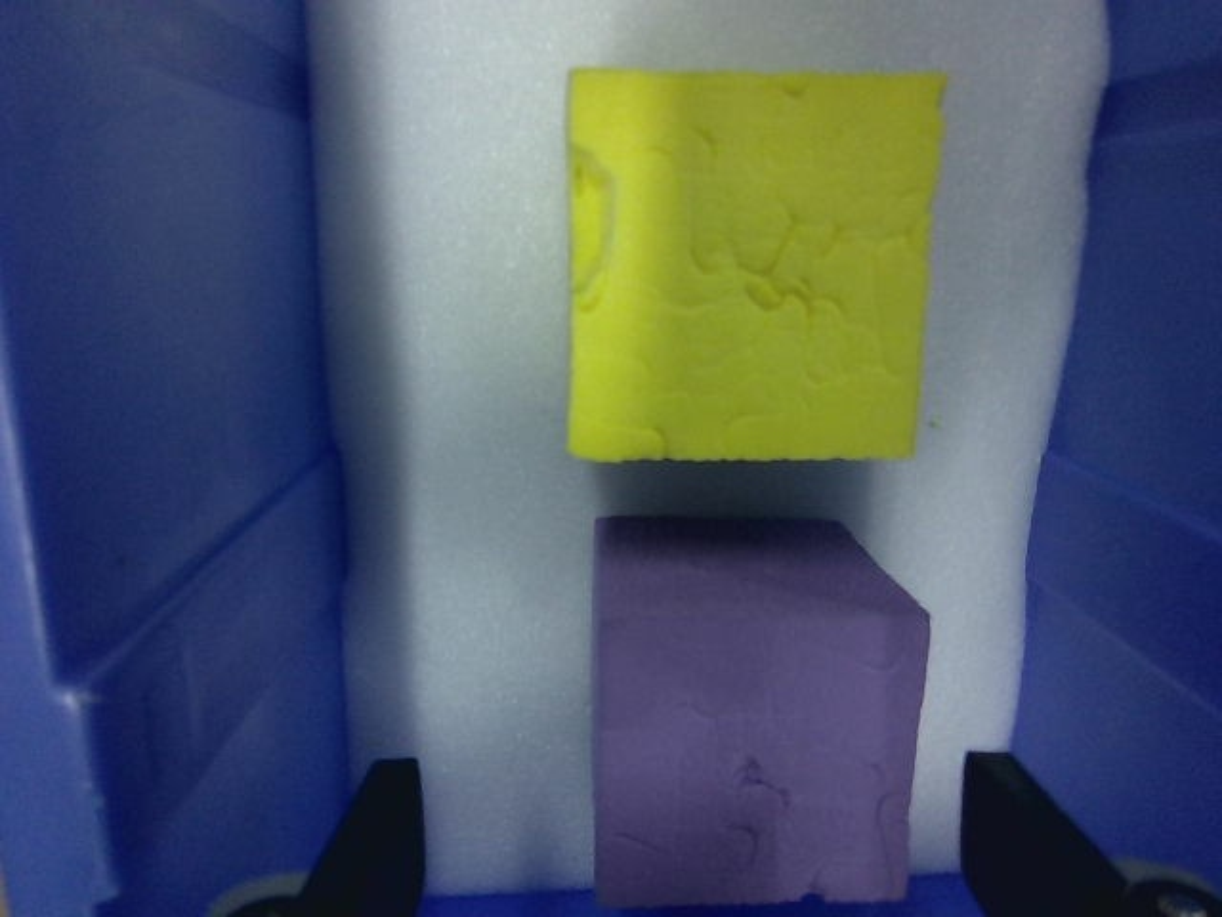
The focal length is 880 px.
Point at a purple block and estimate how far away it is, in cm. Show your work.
Location: (760, 667)
Endpoints: (596, 712), (919, 712)
Apparent size = 919 − 596 = 323 px
Real size ≈ 6.0 cm
Depth = focal length × real size ÷ apparent size = 880 × 6.0 ÷ 323 = 16.3 cm
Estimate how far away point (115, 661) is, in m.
0.12
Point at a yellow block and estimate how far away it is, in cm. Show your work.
Location: (753, 205)
Endpoints: (750, 460), (757, 76)
Apparent size = √((757 − 750)² + (460 − 76)²) = 384 px
Real size ≈ 6.0 cm
Depth = focal length × real size ÷ apparent size = 880 × 6.0 ÷ 384 = 13.8 cm
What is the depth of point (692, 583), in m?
0.17
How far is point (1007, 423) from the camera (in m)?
0.21
